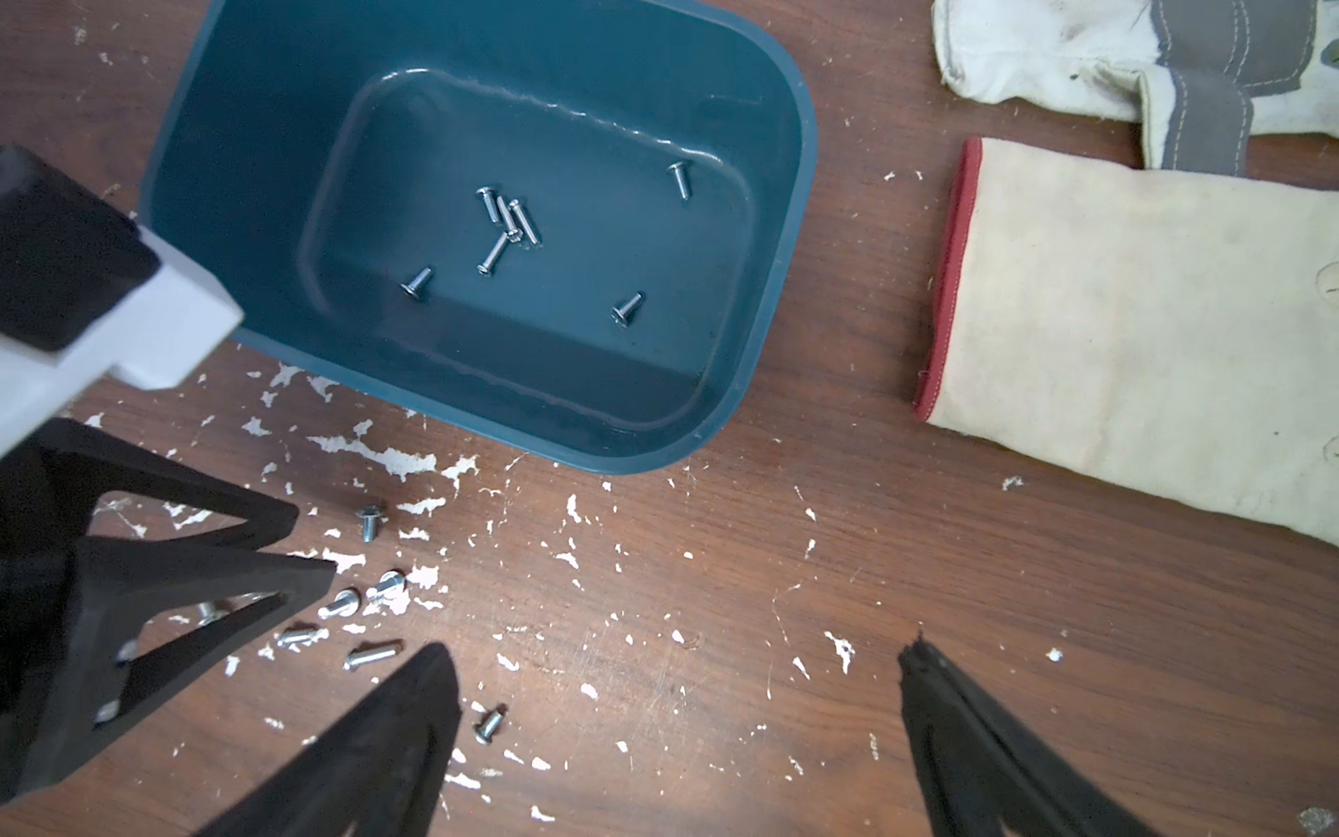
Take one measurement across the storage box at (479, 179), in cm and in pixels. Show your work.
Real span: about 24.3 cm
Opposite edges: (183, 74), (781, 287)
Apparent span = sqrt((781 - 183)^2 + (287 - 74)^2) = 635 px
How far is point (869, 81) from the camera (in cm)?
23.7
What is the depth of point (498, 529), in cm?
22.8
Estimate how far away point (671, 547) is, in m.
0.22
